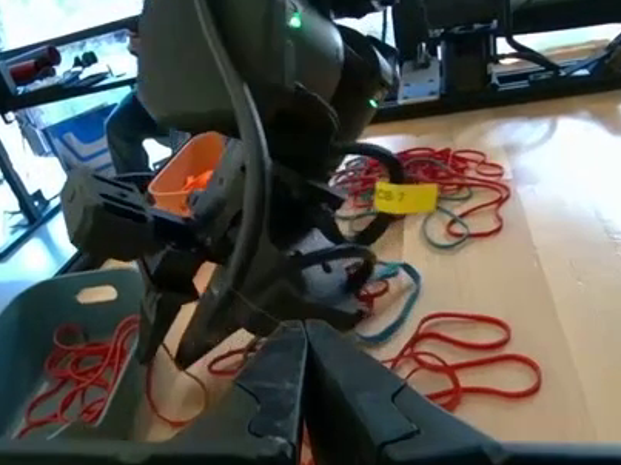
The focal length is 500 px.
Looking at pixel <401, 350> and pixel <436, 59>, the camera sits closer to pixel <401, 350>.
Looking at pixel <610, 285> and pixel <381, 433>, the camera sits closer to pixel <381, 433>.
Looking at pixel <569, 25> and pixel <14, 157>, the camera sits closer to pixel <569, 25>.
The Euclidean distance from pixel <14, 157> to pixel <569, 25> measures 115 inches.
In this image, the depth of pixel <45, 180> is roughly 119 inches.
